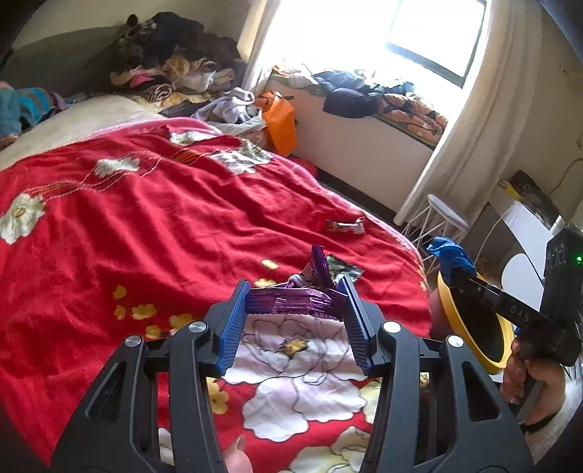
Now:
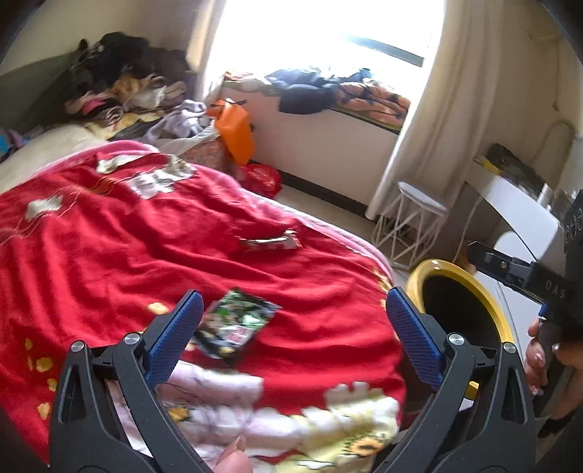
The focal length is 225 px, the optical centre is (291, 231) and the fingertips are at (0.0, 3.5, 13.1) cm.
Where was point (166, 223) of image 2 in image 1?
[263, 198]
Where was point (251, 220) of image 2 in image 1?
[331, 207]
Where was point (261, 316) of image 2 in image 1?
[350, 276]
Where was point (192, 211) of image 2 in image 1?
[284, 192]
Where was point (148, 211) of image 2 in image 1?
[242, 186]
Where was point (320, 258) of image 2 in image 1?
[380, 244]
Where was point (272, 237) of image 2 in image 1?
[346, 222]
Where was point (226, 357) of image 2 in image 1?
[332, 302]
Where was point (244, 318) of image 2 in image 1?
[341, 276]
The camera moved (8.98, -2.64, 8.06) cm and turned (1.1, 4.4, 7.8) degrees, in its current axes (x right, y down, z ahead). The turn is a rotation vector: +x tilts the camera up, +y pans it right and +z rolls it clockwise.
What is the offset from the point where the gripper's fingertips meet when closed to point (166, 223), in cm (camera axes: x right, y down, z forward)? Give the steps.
Same point in image 1: (263, 198)
Lens distortion: too large to triangulate
Depth ≈ 26.8 cm
Right of the camera ≈ -16.7 cm
Down from the camera ≈ -1.1 cm
From the fingertips = (right, down, depth) − fingertips = (-16.7, -1.1, 26.8) − (0.0, 3.5, 13.1) = (-16.7, -4.6, 13.7) cm
Would the fingertips close on that exact spot? no
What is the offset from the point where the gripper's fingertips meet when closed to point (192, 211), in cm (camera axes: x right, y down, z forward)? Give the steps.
Same point in image 1: (284, 192)
Lens distortion: too large to triangulate
Depth ≈ 29.7 cm
Right of the camera ≈ -14.0 cm
Down from the camera ≈ -2.9 cm
From the fingertips = (right, down, depth) − fingertips = (-14.0, -2.9, 29.7) − (0.0, 3.5, 13.1) = (-14.0, -6.4, 16.6) cm
Would the fingertips close on that exact spot? no
